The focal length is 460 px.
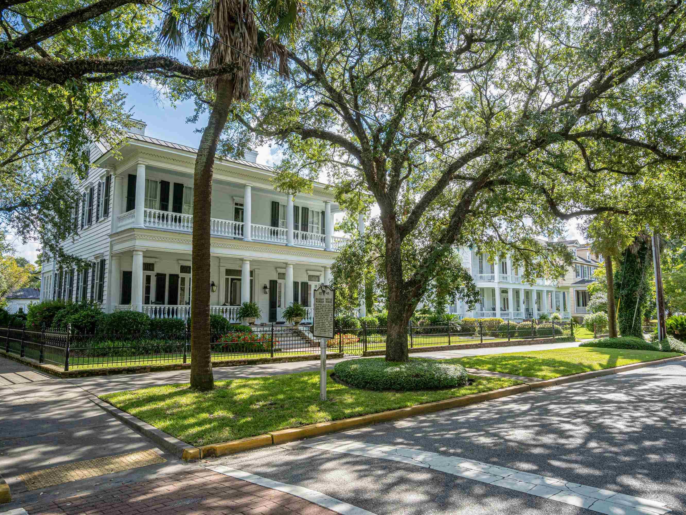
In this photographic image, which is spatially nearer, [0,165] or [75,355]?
[75,355]

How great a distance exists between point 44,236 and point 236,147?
11.4 metres

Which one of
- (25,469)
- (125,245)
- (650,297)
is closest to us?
(25,469)

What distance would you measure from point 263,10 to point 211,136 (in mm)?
3809

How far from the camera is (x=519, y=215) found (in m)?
14.6

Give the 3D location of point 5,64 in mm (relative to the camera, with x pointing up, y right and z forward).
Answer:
(2589, -4529, 6214)

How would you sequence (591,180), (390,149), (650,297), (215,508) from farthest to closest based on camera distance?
1. (650,297)
2. (591,180)
3. (390,149)
4. (215,508)

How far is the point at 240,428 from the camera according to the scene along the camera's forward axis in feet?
22.9

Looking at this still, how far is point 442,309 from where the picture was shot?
1299cm

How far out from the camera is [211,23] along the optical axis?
9710 mm

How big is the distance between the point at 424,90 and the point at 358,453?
10.3 m

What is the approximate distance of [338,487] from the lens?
4716mm

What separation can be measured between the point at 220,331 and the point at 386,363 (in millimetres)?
7275

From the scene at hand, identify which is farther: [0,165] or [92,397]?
[0,165]

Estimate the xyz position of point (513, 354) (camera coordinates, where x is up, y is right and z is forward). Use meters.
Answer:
(-3.91, 6.90, 18.44)

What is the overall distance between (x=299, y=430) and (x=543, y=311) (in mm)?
49420

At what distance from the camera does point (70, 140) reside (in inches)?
293

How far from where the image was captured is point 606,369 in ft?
46.6

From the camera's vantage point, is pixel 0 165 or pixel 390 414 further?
pixel 0 165

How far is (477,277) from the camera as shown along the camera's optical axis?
42.3m

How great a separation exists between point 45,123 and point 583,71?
17535 millimetres

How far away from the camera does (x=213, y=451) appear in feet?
20.4

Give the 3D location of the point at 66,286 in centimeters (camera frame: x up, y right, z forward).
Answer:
(-173, -1620, 2714)
